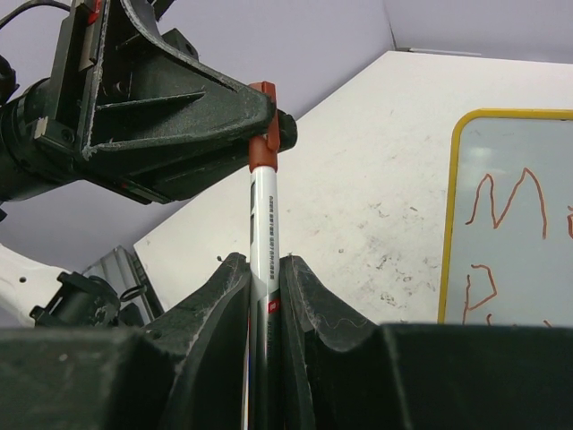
Operator: What is the depth value of the surface at 441,81, in cm? A rough figure will do. Answer in a sentence.
Robot: Measured from the camera, the surface at 441,81 is 71 centimetres away.
Operator: What is the depth value of the surface at 485,388, in cm? A rough figure will do. Answer in a sentence.
Robot: Measured from the camera, the surface at 485,388 is 3 centimetres away.
Operator: What is the depth value of the surface at 266,168, in cm? A rough figure will do. Answer in a sentence.
Robot: Measured from the camera, the surface at 266,168 is 15 centimetres away.
Operator: What is the depth value of the surface at 144,270, in cm? A rough figure will do. Answer in a sentence.
Robot: Measured from the camera, the surface at 144,270 is 67 centimetres away.
Operator: What is the depth value of the surface at 47,274, in cm? A rough figure will do. Answer in a sentence.
Robot: Measured from the camera, the surface at 47,274 is 43 centimetres away.
Operator: What is the depth value of the surface at 497,28, in cm? A rough figure will do. Answer in a sentence.
Robot: Measured from the camera, the surface at 497,28 is 68 centimetres away.
